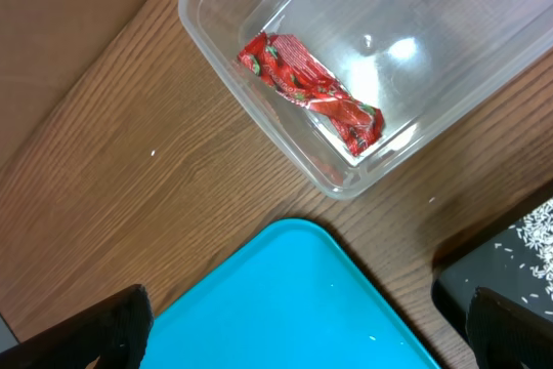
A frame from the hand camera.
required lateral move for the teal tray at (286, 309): Left.
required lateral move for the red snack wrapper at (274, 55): Left.
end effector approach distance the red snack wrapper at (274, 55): 21.9 cm.
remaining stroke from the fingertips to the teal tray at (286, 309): 19.5 cm.
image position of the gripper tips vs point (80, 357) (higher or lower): Higher.
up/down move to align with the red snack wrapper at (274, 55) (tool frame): Up: 5.3 cm.
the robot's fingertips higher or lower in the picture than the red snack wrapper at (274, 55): Lower.
